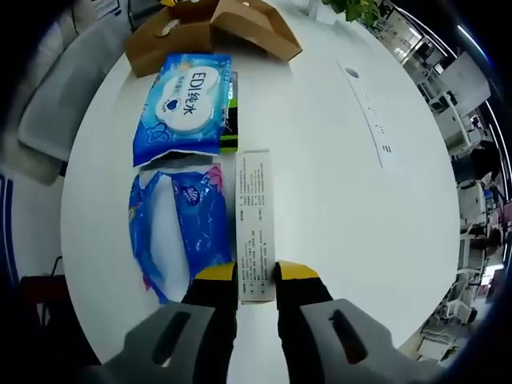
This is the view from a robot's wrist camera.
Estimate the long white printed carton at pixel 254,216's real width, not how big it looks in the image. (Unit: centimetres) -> Roughly 2.7 cm.
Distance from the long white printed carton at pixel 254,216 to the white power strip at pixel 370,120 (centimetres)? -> Roughly 29.6 cm.
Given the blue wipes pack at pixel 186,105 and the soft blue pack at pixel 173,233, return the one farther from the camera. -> The blue wipes pack.
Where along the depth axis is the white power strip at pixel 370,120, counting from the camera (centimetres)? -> Roughly 25.1 cm.
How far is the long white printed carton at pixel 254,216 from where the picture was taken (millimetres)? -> Roughly 122 mm.
